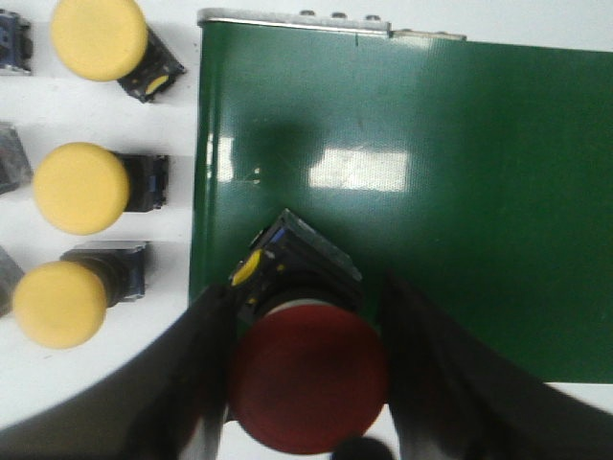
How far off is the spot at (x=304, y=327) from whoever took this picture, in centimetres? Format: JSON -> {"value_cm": 10.7}
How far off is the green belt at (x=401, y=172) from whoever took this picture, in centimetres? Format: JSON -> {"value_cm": 20.4}
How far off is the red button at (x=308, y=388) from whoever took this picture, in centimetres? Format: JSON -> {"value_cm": 10.6}
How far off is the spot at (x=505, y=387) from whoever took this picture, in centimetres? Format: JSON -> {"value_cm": 7.3}
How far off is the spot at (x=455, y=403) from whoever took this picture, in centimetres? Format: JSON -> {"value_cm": 7.9}
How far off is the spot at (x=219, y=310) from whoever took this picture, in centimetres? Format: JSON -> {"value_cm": 11.0}
